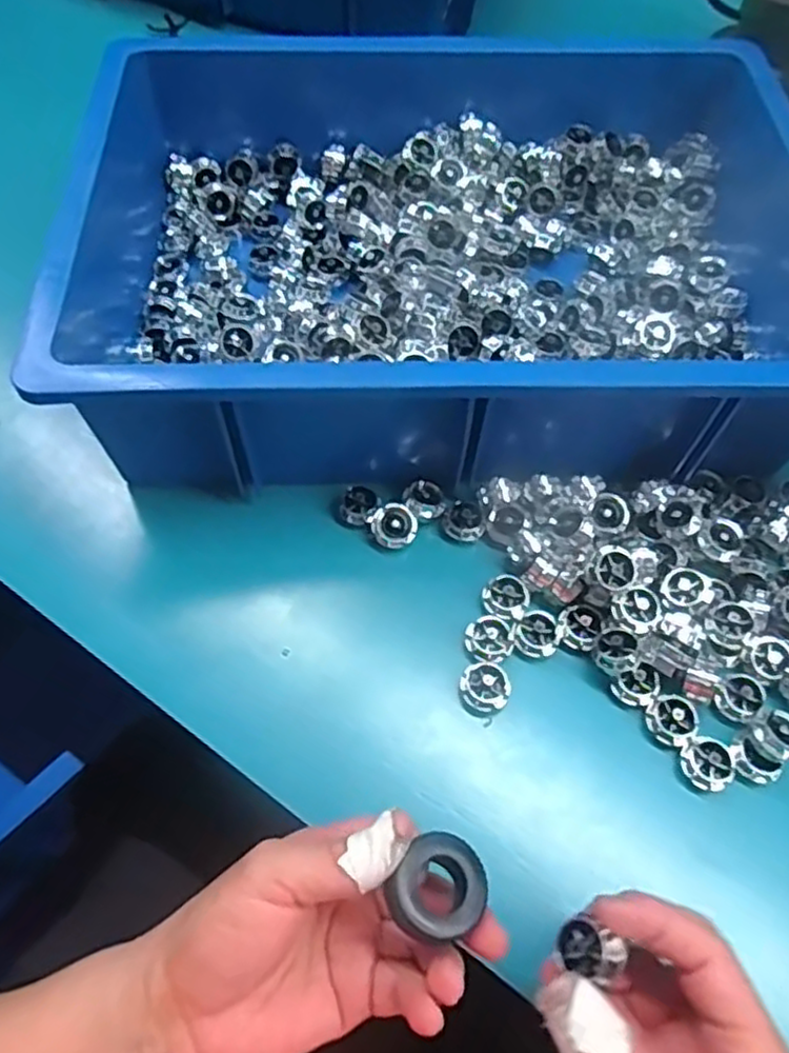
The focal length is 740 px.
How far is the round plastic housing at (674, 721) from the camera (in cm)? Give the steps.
Edges: (644, 721), (698, 721)
Actual size ≈ 2.7 cm
Size in the image = 698 - 644 = 54 px
Depth = focal length * actual size / size in the image = 740 * 2.7 / 54 = 37.0 cm
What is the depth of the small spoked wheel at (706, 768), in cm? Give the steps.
Edges: (678, 764), (735, 764)
Actual size ≈ 2.8 cm
Size in the image = 735 - 678 = 57 px
Depth = focal length * actual size / size in the image = 740 * 2.8 / 57 = 36.4 cm
